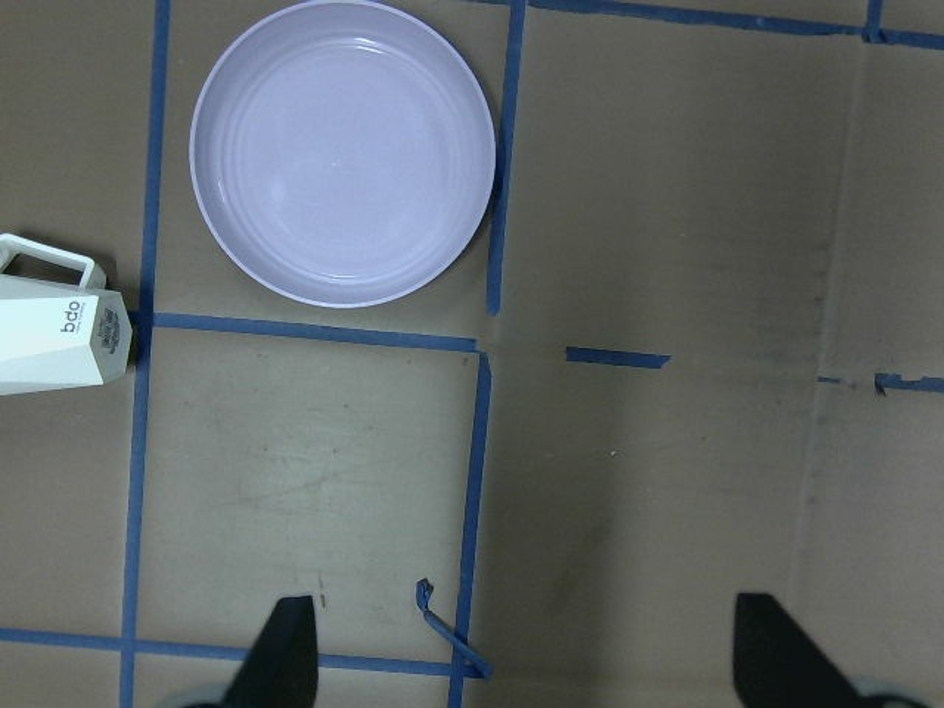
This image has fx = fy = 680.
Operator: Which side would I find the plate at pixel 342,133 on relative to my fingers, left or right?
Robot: The answer is left.
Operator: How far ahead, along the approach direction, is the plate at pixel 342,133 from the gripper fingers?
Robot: 324 millimeters more.
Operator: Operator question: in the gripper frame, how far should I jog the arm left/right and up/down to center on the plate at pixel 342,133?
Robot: It's 103 millimeters left and 176 millimeters up in the gripper's frame.
